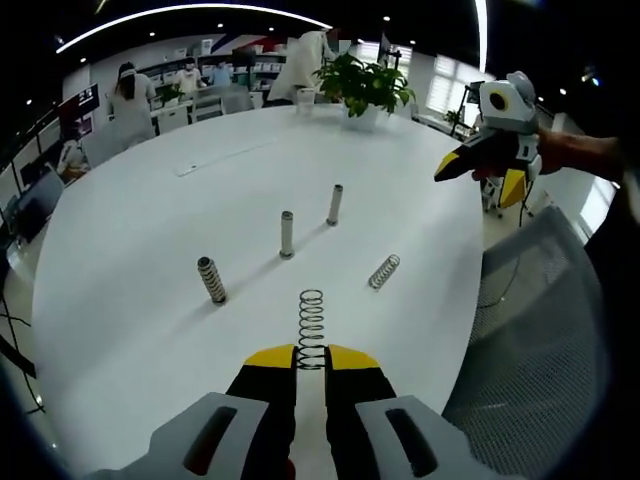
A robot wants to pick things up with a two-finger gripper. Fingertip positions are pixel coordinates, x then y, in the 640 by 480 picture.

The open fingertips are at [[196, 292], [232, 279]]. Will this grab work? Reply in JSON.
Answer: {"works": true}

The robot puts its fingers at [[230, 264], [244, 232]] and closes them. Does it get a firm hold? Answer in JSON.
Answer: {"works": false, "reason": "misses"}

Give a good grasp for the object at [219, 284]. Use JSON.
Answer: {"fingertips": [[195, 293], [231, 275]]}

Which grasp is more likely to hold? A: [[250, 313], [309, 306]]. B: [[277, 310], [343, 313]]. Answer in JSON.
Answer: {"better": "B", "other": "slips"}

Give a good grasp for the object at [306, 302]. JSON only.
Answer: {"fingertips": [[280, 318], [339, 311]]}

